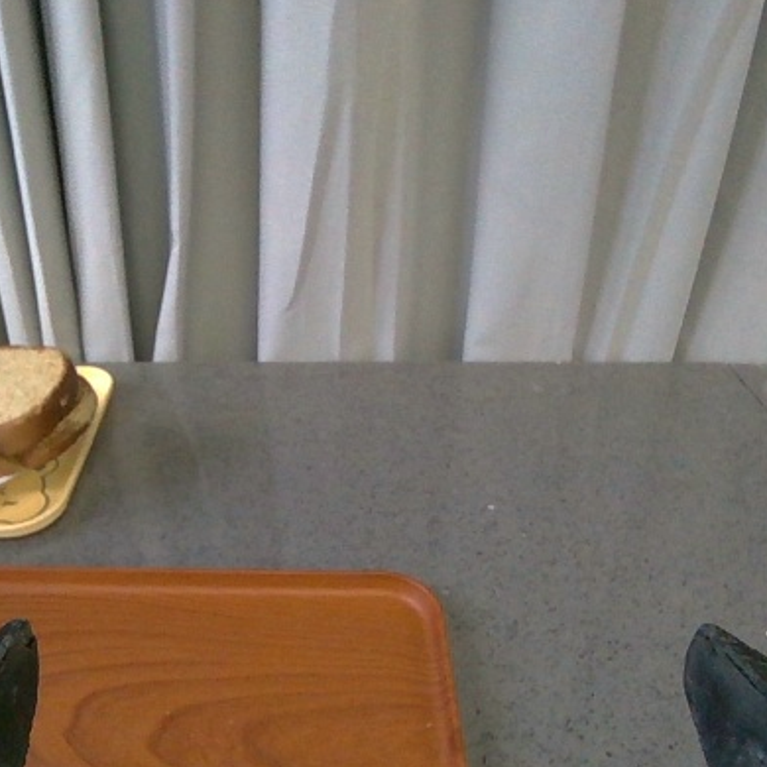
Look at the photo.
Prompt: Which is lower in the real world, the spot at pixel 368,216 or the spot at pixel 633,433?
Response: The spot at pixel 633,433.

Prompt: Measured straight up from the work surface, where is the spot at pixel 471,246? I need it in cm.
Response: 10.3 centimeters.

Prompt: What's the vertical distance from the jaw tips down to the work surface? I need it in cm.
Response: 24.5 centimeters.

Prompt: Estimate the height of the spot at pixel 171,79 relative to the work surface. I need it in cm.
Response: 23.6 centimeters.

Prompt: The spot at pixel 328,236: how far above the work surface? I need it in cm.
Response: 12.0 centimeters.

